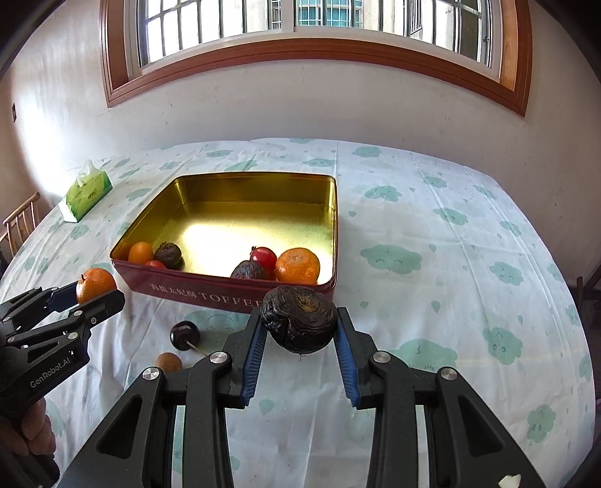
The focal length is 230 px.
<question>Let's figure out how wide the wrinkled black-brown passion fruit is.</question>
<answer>approx. 3.5 cm</answer>
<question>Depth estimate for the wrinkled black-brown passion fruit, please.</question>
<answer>approx. 10.3 cm</answer>
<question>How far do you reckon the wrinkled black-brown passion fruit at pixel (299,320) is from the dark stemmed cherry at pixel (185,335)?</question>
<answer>approx. 11.9 cm</answer>
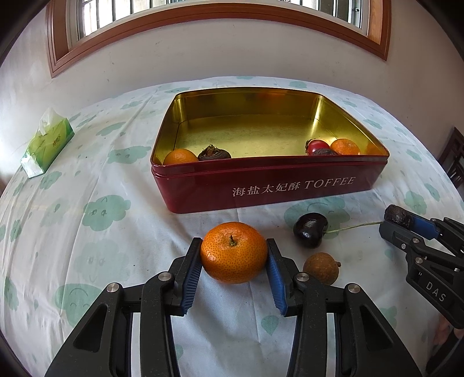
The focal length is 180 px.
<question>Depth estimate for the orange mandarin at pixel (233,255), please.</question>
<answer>approx. 9.4 cm</answer>
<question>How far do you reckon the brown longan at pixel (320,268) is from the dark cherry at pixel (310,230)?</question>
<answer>approx. 2.9 cm</answer>
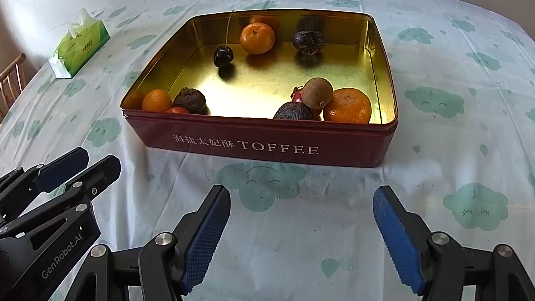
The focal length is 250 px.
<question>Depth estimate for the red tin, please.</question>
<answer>approx. 18.4 cm</answer>
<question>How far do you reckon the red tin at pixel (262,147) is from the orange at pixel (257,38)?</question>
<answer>approx. 14.9 cm</answer>
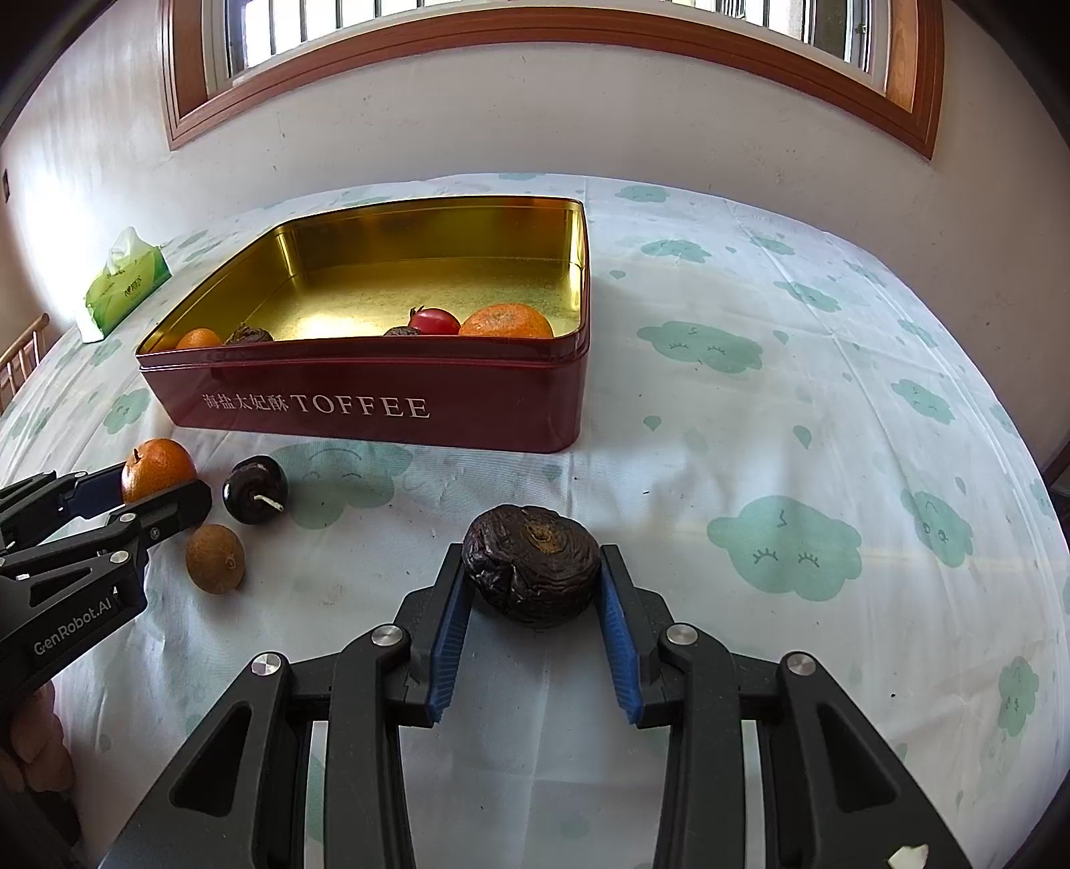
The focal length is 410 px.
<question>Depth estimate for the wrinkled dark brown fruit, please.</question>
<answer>approx. 10.2 cm</answer>
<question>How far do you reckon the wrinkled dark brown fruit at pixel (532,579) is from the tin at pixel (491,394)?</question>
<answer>approx. 6.5 cm</answer>
